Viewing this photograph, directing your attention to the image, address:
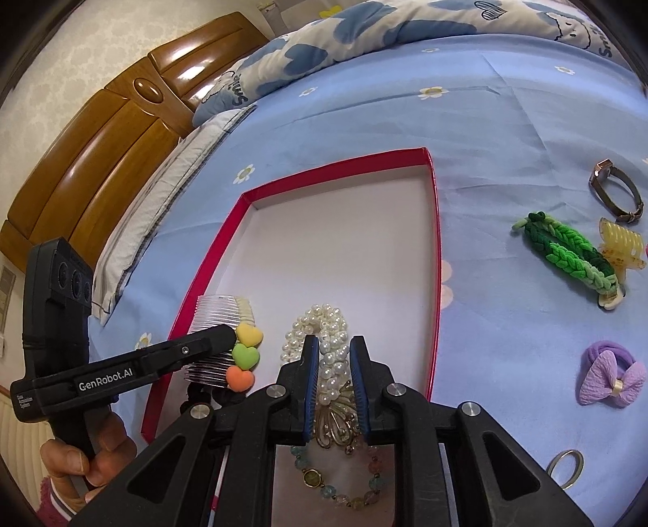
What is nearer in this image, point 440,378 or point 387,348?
point 440,378

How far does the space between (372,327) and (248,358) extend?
3.59 inches

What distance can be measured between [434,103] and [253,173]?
11.29 inches

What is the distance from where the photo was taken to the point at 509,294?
11.9 centimetres

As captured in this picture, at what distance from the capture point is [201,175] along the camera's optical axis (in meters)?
0.508

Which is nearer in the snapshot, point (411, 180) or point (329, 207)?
point (411, 180)

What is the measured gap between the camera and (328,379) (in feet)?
0.398

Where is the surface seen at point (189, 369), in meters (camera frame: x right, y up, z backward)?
(-0.105, -0.068, -0.158)

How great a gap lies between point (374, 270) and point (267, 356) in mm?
98

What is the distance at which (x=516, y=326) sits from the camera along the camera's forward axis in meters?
0.108

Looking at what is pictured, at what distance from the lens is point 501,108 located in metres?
0.189

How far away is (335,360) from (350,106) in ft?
1.273

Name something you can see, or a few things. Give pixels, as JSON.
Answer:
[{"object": "pearl scrunchie", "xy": [324, 337]}, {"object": "red-rimmed box", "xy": [435, 227]}]

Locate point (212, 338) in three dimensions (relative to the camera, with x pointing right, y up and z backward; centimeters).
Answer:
(-8.2, -4.2, -15.8)

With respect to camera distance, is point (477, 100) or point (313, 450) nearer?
point (313, 450)

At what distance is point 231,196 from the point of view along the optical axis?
34.9 centimetres

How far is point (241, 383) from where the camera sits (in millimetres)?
159

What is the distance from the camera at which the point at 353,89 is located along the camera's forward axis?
37.4cm
